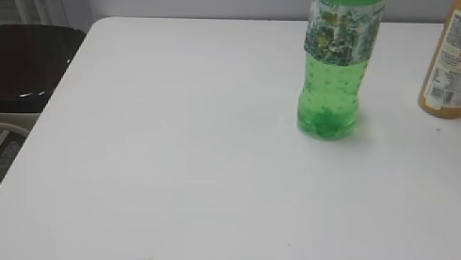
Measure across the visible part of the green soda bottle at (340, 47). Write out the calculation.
True size ≈ 5.9 cm
Endpoints: (304, 41), (370, 53)
Size in the image = √((370 − 304)² + (53 − 41)²) = 67 px
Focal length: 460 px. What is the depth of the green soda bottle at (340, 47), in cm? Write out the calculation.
Depth = focal length × true size / size in the image = 460 × 5.9 / 67 = 40.5 cm
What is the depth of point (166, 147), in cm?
48.0
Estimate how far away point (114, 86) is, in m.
0.558
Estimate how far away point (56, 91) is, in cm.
55.4
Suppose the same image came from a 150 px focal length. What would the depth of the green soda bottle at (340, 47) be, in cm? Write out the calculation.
Depth = focal length × true size / size in the image = 150 × 5.9 / 67 = 13.2 cm
